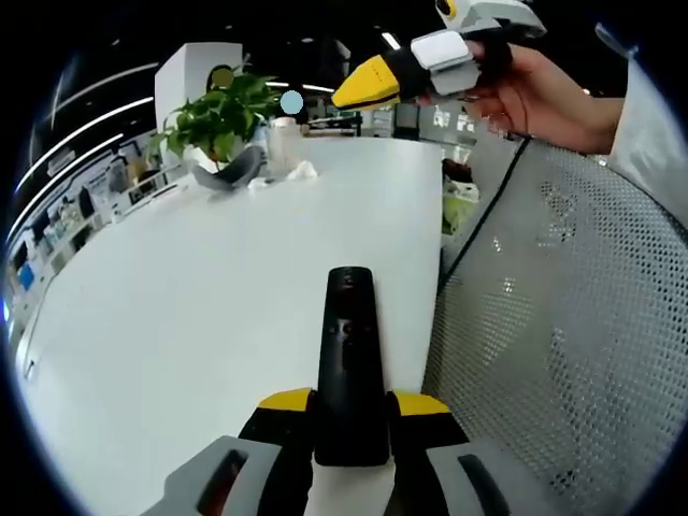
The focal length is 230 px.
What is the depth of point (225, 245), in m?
0.256
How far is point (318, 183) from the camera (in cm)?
42.7
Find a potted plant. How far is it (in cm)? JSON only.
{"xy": [216, 124], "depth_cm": 35.9}
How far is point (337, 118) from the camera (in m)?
1.304
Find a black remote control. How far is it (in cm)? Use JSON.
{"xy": [352, 435], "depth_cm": 8.7}
